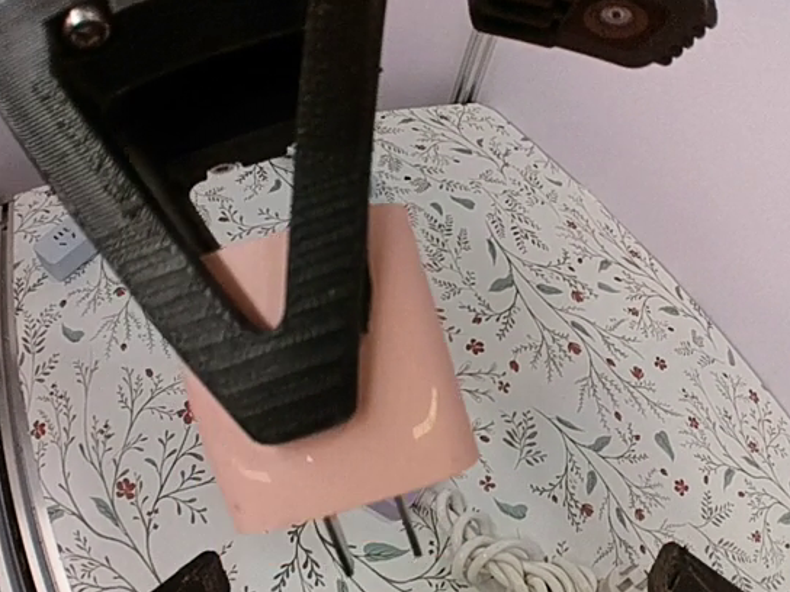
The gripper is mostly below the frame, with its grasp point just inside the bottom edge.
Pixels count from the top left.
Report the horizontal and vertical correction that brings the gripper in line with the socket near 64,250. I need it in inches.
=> Left: 13.2 inches / up: 0.0 inches
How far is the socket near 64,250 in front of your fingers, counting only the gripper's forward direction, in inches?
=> 11.7 inches
